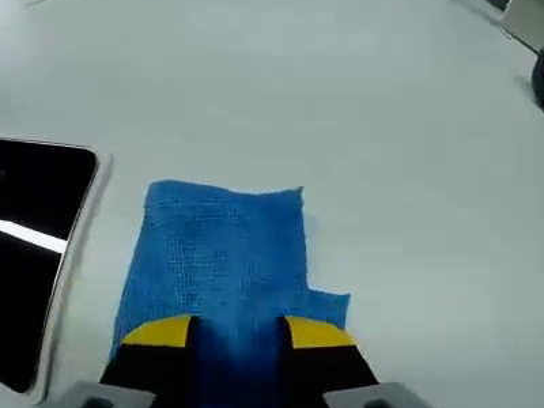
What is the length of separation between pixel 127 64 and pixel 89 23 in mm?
130

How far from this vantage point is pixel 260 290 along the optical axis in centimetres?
11.7

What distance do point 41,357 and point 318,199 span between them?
0.179 m

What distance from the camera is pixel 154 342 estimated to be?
0.081 metres

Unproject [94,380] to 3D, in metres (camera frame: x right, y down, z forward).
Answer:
(-0.083, 0.091, 0.103)

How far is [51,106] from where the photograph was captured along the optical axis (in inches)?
6.71

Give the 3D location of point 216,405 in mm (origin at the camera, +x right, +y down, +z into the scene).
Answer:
(-19, 86, 98)

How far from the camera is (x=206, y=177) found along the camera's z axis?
0.530 feet

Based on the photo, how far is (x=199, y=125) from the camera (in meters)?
0.178

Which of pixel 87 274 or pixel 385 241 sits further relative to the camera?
pixel 385 241

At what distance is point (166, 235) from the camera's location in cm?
12.2

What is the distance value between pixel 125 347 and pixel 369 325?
11.9 cm

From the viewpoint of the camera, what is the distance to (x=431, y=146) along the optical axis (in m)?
0.205

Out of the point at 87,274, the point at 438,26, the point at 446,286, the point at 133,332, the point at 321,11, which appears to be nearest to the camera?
the point at 133,332

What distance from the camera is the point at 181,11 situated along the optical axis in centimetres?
25.0

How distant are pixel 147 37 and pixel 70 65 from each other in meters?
0.081

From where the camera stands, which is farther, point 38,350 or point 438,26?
point 438,26
